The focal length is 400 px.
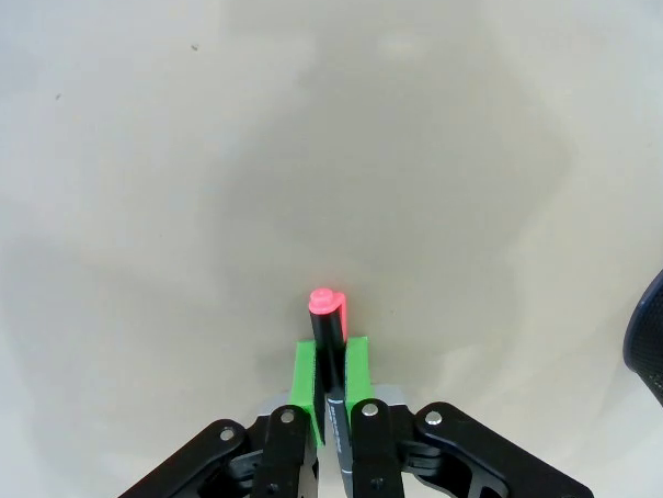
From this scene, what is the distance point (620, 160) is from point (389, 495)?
0.467 ft

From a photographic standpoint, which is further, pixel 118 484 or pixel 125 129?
pixel 118 484

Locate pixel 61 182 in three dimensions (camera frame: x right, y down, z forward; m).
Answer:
(-0.103, -0.026, 0.126)

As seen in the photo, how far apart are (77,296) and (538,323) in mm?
201

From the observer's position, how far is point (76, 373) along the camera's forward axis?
0.167m

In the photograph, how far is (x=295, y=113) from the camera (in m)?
0.119

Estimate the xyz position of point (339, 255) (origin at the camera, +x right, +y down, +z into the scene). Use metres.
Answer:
(0.003, 0.002, 0.140)

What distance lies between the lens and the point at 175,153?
12.4cm

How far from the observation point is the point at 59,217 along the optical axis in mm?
132

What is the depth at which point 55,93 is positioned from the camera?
0.367ft

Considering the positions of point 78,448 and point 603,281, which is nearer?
point 603,281

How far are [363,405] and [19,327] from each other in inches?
6.88

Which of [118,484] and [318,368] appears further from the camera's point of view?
[118,484]

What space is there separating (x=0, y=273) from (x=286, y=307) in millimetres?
141

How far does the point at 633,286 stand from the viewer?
148 millimetres

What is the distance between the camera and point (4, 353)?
0.164m

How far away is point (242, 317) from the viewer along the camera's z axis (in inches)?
5.95

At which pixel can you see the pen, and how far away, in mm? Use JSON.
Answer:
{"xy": [329, 335], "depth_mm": 140}
